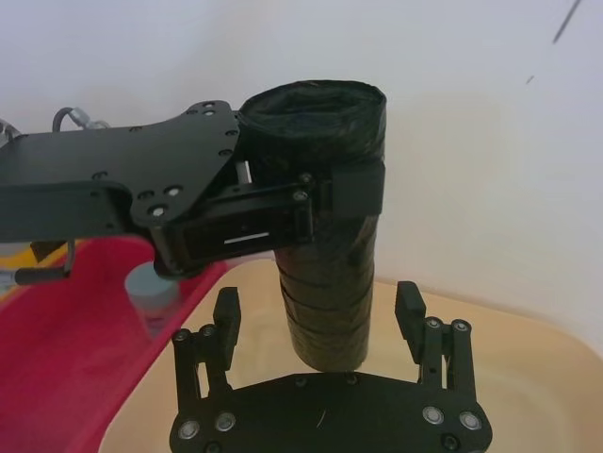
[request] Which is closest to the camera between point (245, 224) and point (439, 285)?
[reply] point (245, 224)
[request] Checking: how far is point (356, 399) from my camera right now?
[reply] 105 mm
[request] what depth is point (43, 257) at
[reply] 428 mm
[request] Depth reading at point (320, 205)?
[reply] 127 mm
